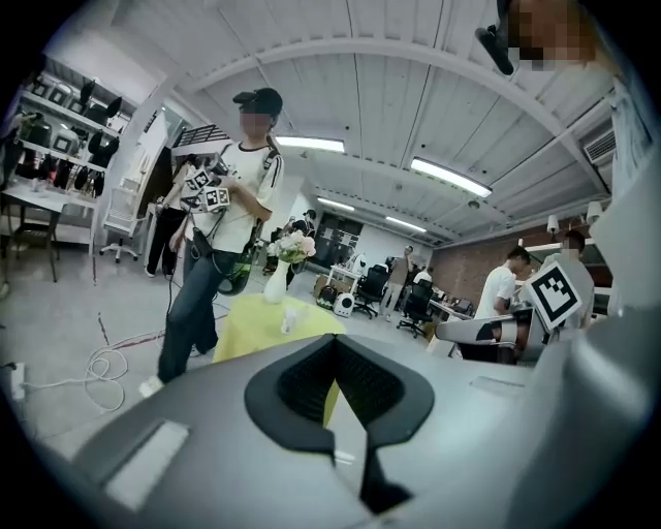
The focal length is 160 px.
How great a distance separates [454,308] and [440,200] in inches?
93.67

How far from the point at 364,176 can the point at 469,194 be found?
220.6 cm

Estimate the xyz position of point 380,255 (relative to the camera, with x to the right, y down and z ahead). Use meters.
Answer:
(1.594, -0.220, 5.047)

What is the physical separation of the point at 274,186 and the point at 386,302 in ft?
10.99

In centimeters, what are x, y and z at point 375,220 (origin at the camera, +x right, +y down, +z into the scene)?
(141.1, -137.5, 494.7)

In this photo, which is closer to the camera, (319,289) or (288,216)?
(319,289)

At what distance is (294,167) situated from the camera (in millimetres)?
3794

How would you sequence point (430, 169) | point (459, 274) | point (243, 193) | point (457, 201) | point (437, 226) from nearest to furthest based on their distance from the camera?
1. point (243, 193)
2. point (430, 169)
3. point (457, 201)
4. point (459, 274)
5. point (437, 226)

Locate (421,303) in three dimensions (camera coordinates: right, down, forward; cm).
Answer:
(195.3, 89.6, 309.2)

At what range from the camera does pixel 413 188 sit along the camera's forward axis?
2919 mm

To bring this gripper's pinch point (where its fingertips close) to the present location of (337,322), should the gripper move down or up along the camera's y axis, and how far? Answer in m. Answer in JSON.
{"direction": "down", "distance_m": 0.243}

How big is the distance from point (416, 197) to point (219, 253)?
384.7 centimetres

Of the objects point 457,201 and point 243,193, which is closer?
point 243,193

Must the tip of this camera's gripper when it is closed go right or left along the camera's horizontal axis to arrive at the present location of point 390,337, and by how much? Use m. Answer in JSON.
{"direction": "right", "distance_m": 0.967}

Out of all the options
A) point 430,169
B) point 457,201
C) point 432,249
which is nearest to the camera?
point 430,169

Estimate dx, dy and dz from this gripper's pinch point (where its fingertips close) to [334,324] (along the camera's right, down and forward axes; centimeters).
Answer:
(0.0, 23.7, 58.4)

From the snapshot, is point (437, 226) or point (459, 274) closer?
point (459, 274)

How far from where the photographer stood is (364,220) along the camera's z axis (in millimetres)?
5015

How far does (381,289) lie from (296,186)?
354.6cm

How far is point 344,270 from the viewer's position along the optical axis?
3.02 m

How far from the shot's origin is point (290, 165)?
3727 mm

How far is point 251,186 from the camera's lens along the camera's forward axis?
25.53 inches

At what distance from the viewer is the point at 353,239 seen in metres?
5.05

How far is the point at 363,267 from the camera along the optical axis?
121.55 inches

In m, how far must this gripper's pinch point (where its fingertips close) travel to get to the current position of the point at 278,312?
0.57

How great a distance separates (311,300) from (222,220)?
8.004 ft

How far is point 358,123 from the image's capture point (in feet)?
5.87
